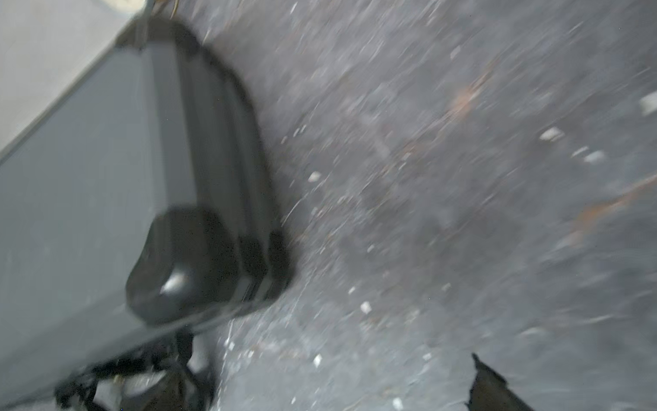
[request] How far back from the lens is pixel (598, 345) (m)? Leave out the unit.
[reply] 0.142
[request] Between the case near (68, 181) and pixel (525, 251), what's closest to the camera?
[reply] pixel (525, 251)
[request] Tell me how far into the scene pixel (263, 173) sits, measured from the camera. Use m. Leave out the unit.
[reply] 0.252
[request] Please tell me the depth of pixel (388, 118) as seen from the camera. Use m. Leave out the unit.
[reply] 0.228
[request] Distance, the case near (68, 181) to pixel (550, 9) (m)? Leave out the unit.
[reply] 0.356
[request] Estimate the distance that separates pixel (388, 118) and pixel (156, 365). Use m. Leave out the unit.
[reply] 0.257
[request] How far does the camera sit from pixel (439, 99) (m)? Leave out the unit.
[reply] 0.213
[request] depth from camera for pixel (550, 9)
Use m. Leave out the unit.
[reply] 0.195
